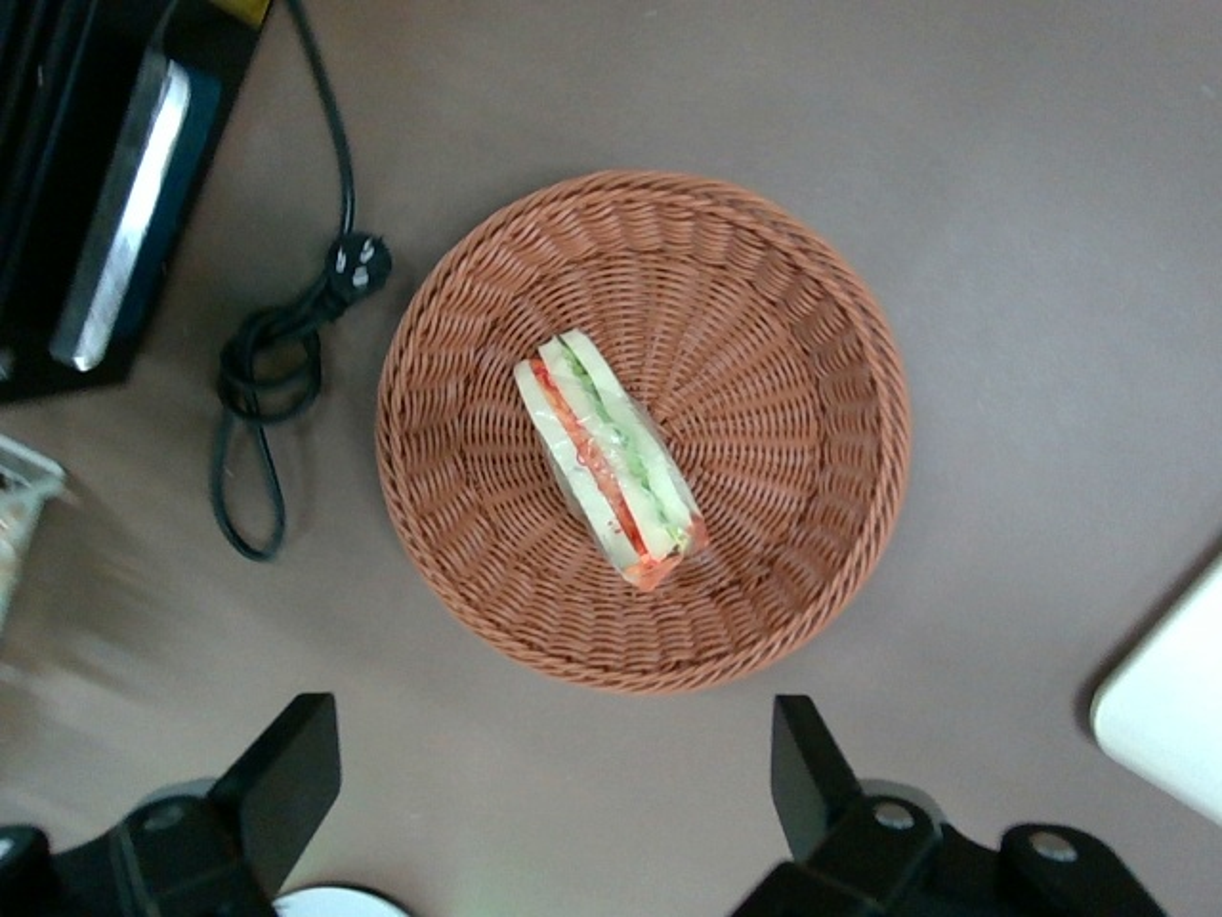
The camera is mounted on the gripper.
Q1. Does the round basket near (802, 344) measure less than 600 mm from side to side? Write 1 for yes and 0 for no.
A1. 1

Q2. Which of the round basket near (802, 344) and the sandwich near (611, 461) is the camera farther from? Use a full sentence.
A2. For the round basket near (802, 344) versus the sandwich near (611, 461), the deeper object is the round basket.

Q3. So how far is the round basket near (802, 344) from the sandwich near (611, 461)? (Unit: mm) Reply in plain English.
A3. Straight-line distance, the round basket near (802, 344) to the sandwich near (611, 461): 142 mm.

